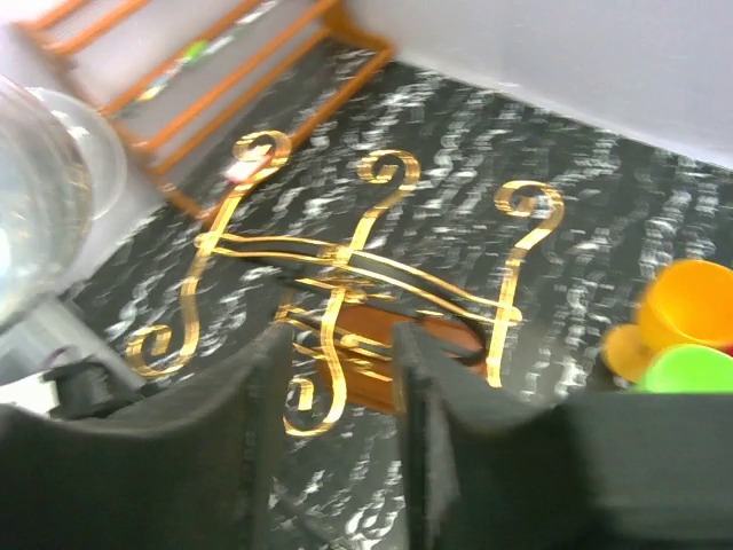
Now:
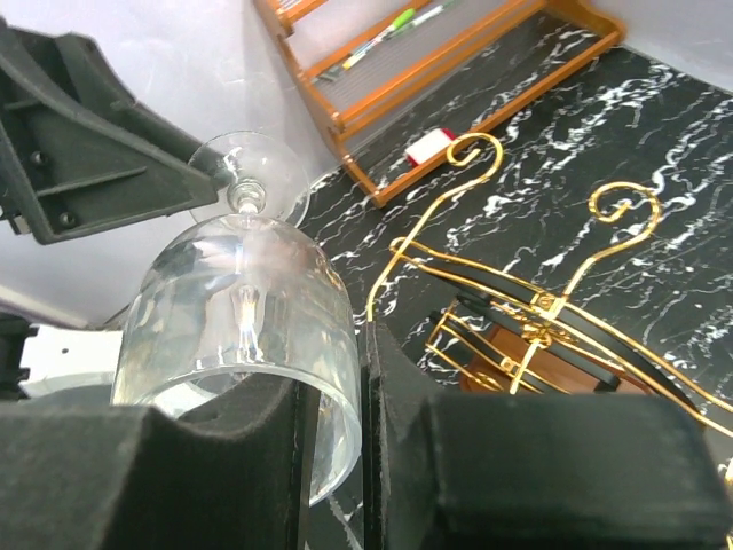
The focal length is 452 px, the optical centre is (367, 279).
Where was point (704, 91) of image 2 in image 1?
[462, 87]
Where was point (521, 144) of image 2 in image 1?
[333, 150]
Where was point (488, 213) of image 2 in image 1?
[315, 214]
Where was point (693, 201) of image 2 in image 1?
[476, 173]
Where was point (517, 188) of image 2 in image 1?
[336, 188]
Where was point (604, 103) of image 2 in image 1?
[392, 106]
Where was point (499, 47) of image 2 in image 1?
[298, 71]
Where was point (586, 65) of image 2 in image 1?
[373, 78]
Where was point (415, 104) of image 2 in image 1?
[230, 130]
